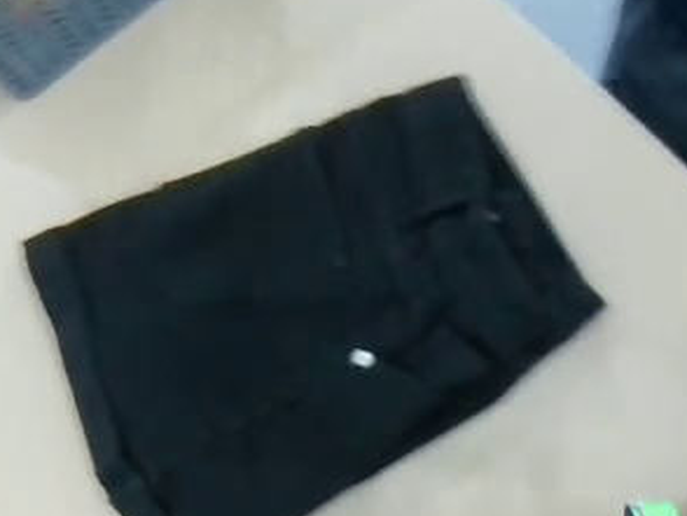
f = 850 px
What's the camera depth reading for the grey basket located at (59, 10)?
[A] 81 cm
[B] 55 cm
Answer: B
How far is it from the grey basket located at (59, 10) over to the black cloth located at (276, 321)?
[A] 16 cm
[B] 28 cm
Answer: B
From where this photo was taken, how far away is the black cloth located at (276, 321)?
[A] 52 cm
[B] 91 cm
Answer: A
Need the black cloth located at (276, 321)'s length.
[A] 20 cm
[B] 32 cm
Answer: B
